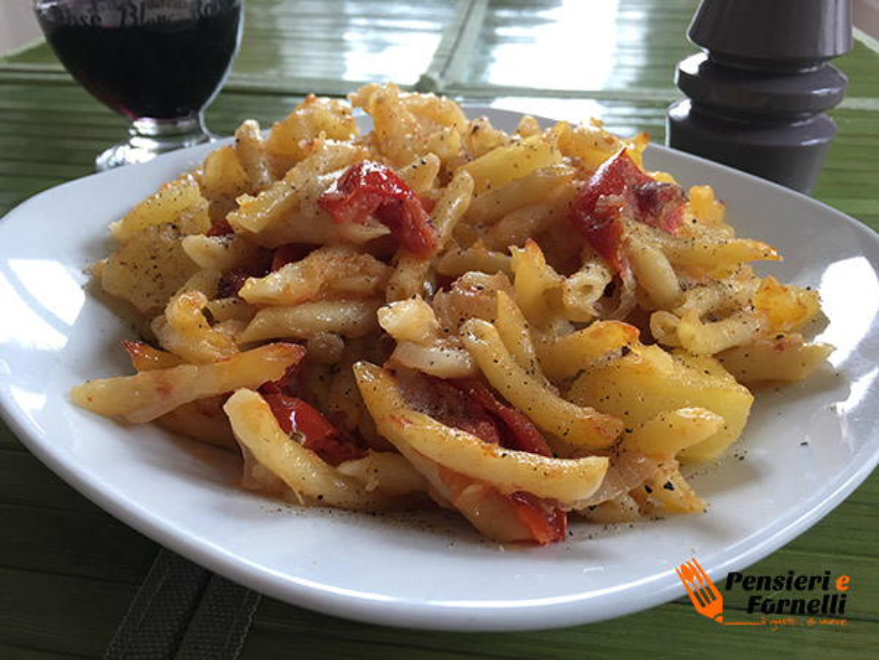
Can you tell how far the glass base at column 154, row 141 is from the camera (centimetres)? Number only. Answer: 60.3
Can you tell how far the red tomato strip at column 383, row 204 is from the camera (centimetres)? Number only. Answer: 39.5
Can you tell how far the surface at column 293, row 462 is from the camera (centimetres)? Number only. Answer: 35.2
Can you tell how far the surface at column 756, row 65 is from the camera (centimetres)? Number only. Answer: 53.7
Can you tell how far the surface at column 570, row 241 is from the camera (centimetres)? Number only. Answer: 41.8
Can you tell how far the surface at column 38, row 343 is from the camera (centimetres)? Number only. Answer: 38.6
